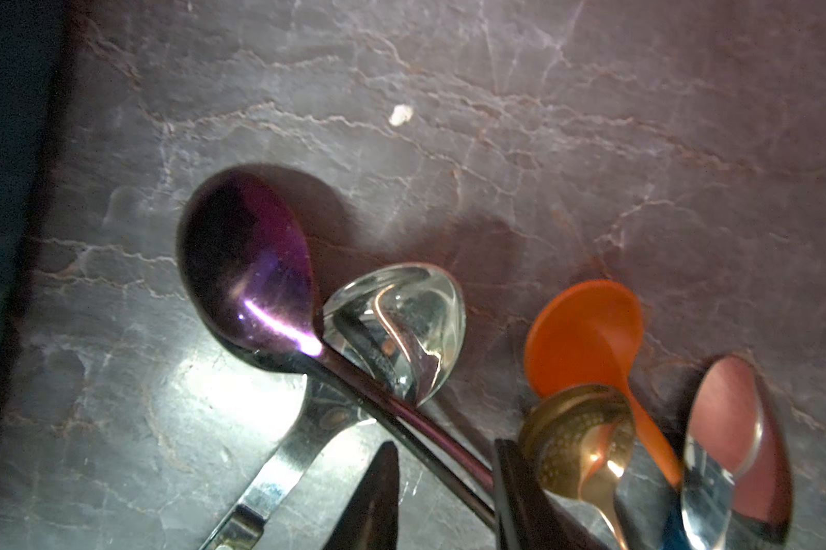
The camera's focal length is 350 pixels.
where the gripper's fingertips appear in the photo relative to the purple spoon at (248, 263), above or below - below
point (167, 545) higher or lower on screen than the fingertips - lower
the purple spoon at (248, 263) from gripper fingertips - 7 cm
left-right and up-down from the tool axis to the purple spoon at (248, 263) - 5 cm left, then 5 cm up
